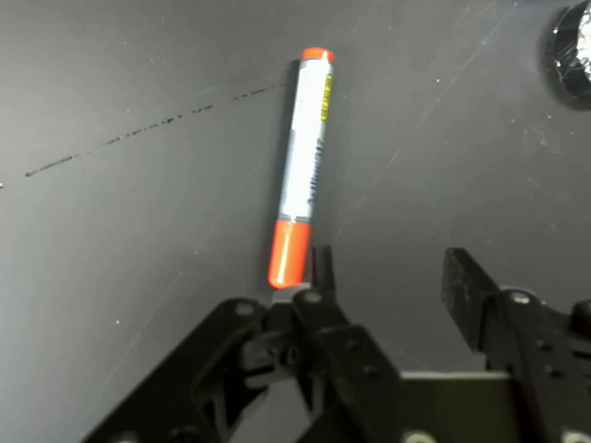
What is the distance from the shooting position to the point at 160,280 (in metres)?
0.240

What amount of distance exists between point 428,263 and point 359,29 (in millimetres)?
147

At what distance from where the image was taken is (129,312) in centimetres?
23.6

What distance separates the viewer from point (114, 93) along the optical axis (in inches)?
9.07

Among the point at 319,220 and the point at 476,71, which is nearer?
the point at 319,220

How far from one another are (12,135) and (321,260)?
16.8cm

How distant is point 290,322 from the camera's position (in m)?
0.121

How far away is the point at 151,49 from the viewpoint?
23.4 centimetres

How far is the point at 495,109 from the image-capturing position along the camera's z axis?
0.954 feet

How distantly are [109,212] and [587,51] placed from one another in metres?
0.304

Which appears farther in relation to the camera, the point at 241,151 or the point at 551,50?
the point at 551,50

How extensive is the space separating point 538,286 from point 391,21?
7.93 inches

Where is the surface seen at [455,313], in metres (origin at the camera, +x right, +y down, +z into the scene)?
(0.058, 0.033, 0.161)

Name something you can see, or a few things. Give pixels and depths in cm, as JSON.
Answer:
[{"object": "marker", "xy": [301, 166], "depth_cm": 23.8}]

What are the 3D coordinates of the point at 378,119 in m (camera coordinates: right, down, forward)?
(0.050, -0.061, 0.269)

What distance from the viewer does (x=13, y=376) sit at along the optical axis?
0.734 ft

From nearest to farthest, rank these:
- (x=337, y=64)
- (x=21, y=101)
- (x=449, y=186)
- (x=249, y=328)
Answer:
1. (x=249, y=328)
2. (x=21, y=101)
3. (x=337, y=64)
4. (x=449, y=186)

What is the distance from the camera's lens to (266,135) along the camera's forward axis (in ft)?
0.826
